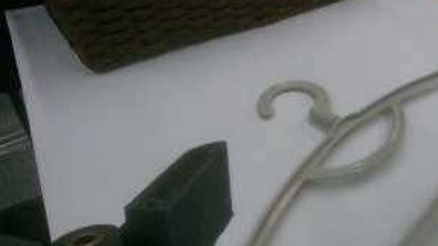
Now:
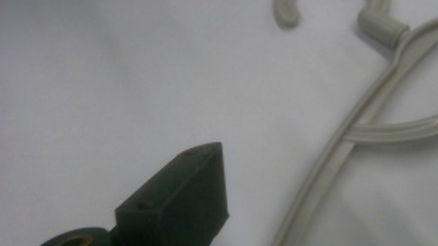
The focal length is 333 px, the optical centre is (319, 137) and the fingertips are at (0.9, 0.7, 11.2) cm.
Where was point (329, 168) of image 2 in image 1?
[288, 192]
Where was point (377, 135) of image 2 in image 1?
[319, 174]
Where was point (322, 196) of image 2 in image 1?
[281, 212]
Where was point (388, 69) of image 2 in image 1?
[326, 138]
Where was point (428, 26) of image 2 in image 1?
[351, 115]
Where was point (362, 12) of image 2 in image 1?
[312, 109]
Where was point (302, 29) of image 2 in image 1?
[274, 120]
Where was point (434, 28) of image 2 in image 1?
[355, 117]
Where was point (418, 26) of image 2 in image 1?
[345, 115]
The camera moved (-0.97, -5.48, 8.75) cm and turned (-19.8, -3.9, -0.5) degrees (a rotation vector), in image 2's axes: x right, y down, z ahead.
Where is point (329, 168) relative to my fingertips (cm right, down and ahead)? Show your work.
Same point in image 1: (288, 192)
Lens distortion: small
Without the rotation = (288, 192) rotated by (19.8, 3.9, 0.5) degrees = (311, 76)
Shift in y = 76 − 168 = -92 px
Pixels from centre = 76 − 137 = -61 px
Depth = (focal length × move down − pixels from centre × move ahead) / shift = (333 × (-5.48) − (-61) × 8.75) / (-92) = (-1824.84 − (-533.75)) / (-92) = -1291.09 / (-92) = 14.0 cm
Right of the camera = (x − centre x) × depth / focal length = (329 − 319) × 14.0 / 333 = 0.4 cm
Down from the camera = (y − centre y) × depth / focal length = (168 − 137) × 14.0 / 333 = 1.3 cm
Offset = (right, down, depth) − fingertips = (0.4, 1.3, 14.0) − (0.9, 0.7, 11.2) = (-0.5, 0.6, 2.8) cm
Would closing now pinch that exact spot? no
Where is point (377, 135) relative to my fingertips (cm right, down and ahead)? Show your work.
Same point in image 1: (319, 174)
Lens distortion: small
Without the rotation = (319, 174) rotated by (19.8, 3.9, 0.5) degrees = (342, 57)
Shift in y = 57 − 135 = -78 px
Pixels from centre = 57 − 137 = -80 px
Depth = (focal length × move down − pixels from centre × move ahead) / shift = (333 × (-5.48) − (-80) × 8.75) / (-78) = (-1824.84 − (-700)) / (-78) = -1124.84 / (-78) = 14.4 cm
Right of the camera = (x − centre x) × depth / focal length = (377 − 319) × 14.4 / 333 = 2.5 cm
Down from the camera = (y − centre y) × depth / focal length = (135 − 137) × 14.4 / 333 = -0.1 cm
Offset = (right, down, depth) − fingertips = (2.5, -0.1, 14.4) − (0.9, 0.7, 11.2) = (1.6, -0.8, 3.2) cm
Would closing now pinch that exact spot? no
